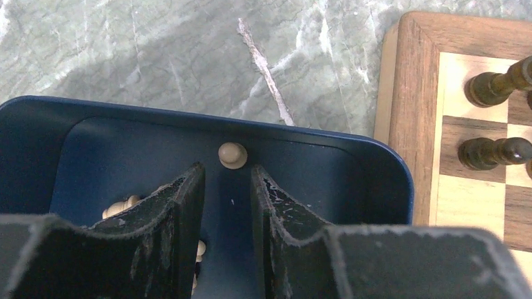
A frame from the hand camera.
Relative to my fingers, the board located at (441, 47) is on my right.
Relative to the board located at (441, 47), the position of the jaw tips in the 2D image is lower.
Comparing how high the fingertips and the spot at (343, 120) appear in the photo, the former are lower.
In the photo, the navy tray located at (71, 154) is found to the left of the gripper.
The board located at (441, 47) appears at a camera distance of 0.151 metres.
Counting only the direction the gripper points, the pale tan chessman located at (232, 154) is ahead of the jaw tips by 0.012 metres.
